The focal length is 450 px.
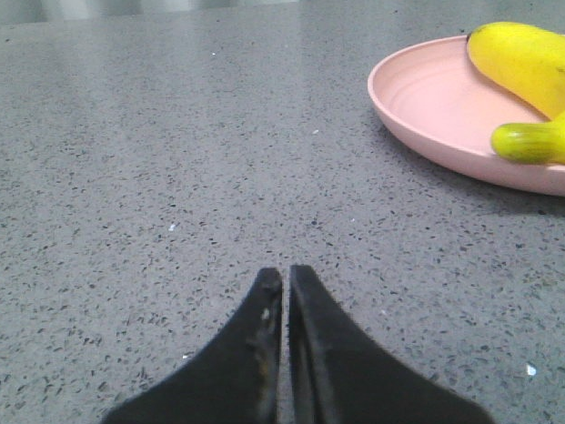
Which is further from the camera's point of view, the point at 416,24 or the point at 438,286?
the point at 416,24

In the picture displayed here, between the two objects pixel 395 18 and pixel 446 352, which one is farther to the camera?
pixel 395 18

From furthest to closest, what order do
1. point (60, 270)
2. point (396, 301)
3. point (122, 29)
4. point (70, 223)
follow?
point (122, 29) → point (70, 223) → point (60, 270) → point (396, 301)

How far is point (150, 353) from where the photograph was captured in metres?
0.16

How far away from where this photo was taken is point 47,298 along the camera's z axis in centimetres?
18.8

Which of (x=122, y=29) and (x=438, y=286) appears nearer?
(x=438, y=286)

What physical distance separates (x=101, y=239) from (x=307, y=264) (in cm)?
10.0

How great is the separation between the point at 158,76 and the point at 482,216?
306 mm

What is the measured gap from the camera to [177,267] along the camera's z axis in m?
0.20

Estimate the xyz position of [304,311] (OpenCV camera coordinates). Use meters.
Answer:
(0.004, 0.019, 0.088)

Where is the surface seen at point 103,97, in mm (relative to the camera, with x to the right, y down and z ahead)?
(-147, -94, 367)

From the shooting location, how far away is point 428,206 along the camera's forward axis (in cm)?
22.0

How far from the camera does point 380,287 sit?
0.18m

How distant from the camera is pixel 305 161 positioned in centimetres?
26.3

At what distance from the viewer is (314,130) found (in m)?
0.29

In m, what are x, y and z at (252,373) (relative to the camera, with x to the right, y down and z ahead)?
(-0.004, 0.023, 0.066)

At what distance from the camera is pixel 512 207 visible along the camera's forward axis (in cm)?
21.5

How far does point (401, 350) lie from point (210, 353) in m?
0.10

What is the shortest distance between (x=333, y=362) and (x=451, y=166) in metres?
0.18

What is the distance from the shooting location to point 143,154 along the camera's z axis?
284 mm

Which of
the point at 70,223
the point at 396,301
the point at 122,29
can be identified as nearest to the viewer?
the point at 396,301

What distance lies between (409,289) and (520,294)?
0.04 metres

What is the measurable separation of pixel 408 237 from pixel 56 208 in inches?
7.12
